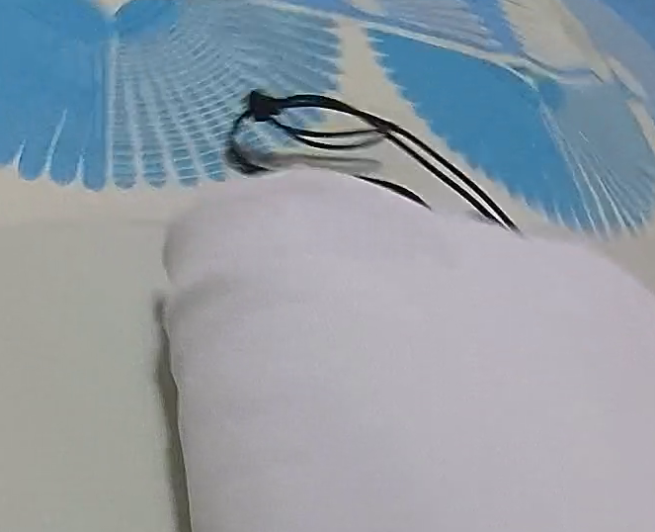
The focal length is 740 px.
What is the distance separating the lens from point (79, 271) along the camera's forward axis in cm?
26.9

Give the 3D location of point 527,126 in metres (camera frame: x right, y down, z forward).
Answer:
(0.138, -0.102, 0.500)

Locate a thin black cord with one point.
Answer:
(260, 106)

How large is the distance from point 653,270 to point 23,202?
1.331ft

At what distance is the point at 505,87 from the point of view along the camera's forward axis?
51.7cm

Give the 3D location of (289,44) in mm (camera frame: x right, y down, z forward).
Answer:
(-21, -132, 424)

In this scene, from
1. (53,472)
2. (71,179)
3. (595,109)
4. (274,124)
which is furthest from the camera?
(595,109)

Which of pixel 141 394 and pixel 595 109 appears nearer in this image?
pixel 141 394

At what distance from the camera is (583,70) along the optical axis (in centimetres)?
61.0

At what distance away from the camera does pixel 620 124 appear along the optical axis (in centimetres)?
59.0

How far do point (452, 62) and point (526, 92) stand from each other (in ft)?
0.22

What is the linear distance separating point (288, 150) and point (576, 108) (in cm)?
29.5

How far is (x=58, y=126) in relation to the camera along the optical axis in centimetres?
31.3

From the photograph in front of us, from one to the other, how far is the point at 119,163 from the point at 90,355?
0.10m

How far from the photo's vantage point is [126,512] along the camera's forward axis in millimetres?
225

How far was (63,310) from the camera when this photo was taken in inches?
10.10

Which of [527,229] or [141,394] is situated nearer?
[141,394]

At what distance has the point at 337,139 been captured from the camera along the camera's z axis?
0.39m
